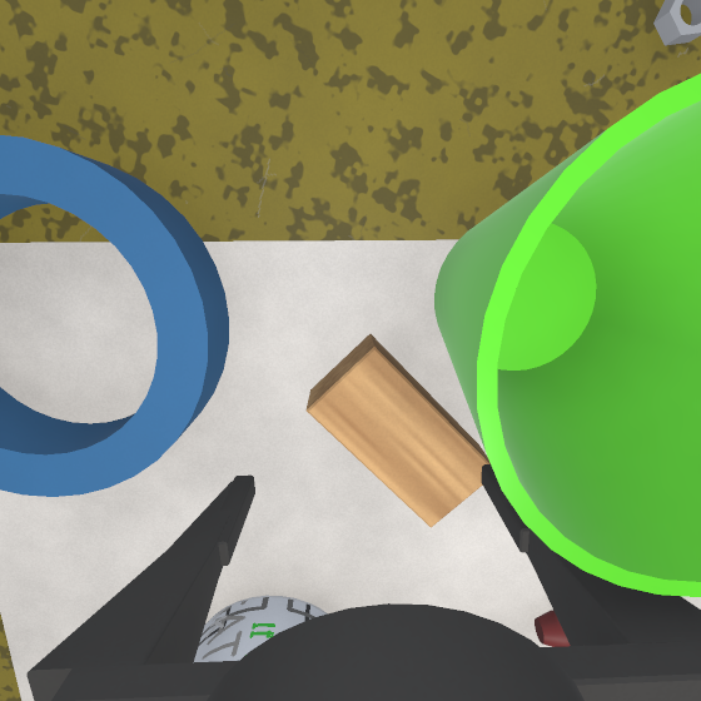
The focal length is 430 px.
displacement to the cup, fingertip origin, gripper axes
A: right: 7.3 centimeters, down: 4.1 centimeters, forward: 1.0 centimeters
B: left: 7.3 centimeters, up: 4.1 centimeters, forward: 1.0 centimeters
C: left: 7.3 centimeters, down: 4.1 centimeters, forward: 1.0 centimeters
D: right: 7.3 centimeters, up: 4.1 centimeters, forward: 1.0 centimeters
D: right: 7.3 centimeters, up: 4.1 centimeters, forward: 1.0 centimeters

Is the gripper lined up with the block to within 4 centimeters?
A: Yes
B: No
A: Yes

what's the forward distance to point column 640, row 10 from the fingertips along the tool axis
2.5 centimeters.

